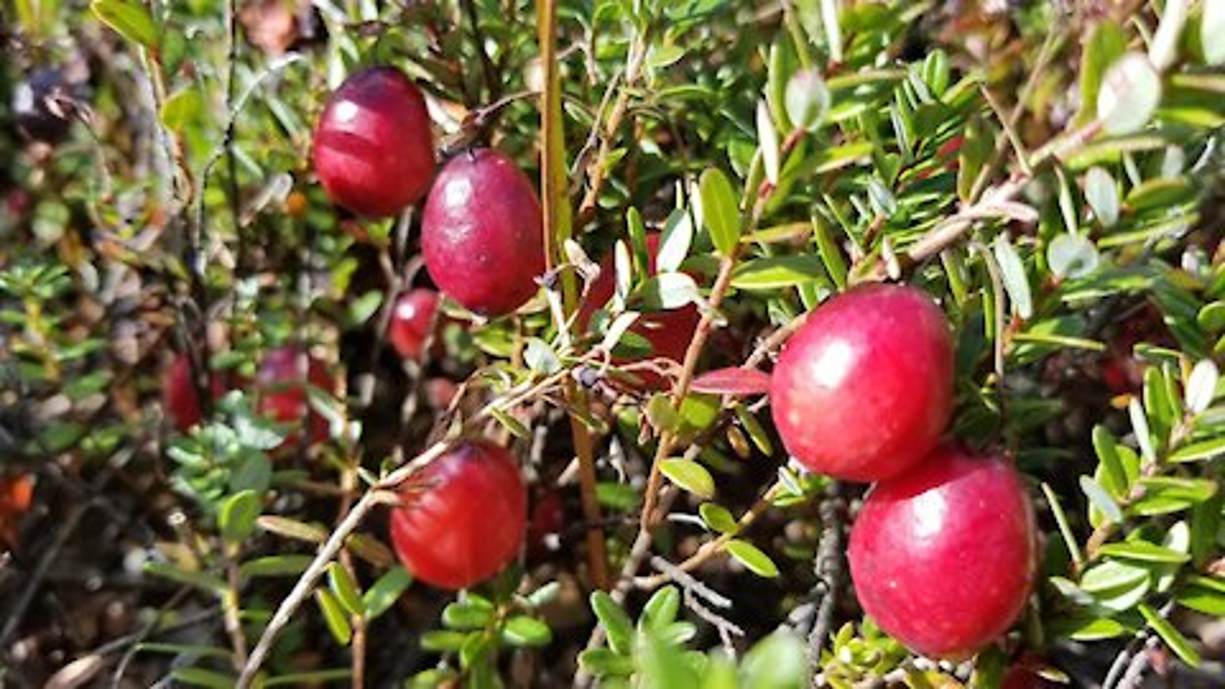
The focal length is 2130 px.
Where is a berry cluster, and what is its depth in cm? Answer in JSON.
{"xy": [920, 475], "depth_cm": 18.5}
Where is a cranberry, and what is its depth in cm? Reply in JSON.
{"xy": [945, 552], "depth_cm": 18.3}
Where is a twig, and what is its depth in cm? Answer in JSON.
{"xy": [685, 384], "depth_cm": 19.8}
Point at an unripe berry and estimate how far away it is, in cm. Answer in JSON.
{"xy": [460, 516], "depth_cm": 21.5}
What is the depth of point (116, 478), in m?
0.283
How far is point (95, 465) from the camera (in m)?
0.278
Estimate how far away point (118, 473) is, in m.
0.272
